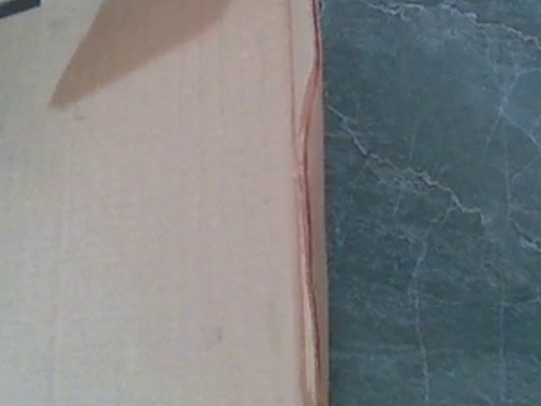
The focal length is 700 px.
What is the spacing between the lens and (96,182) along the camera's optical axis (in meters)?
0.155

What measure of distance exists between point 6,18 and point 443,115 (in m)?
0.112

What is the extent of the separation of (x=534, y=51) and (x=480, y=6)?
0.064 feet

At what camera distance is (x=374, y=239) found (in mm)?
164

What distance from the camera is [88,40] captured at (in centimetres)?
17.1

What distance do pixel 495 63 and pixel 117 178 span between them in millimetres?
100

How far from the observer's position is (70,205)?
0.506 feet

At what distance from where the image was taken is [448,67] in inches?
7.08

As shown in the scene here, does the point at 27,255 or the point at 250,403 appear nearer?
the point at 250,403

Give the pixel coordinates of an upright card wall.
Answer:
[301,207]

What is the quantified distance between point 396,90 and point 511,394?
3.10 inches

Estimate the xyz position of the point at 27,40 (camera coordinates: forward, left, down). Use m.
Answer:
(0.175, 0.059, -0.040)

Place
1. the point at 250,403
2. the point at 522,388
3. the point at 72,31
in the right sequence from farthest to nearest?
the point at 72,31, the point at 522,388, the point at 250,403

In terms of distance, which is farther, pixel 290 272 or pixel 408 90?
pixel 408 90

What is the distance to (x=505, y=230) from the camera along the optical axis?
0.532ft

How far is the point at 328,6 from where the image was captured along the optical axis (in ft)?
0.625

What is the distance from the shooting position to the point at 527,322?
0.154m

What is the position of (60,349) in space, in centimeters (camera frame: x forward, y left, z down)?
(14.2, 4.1, 2.9)
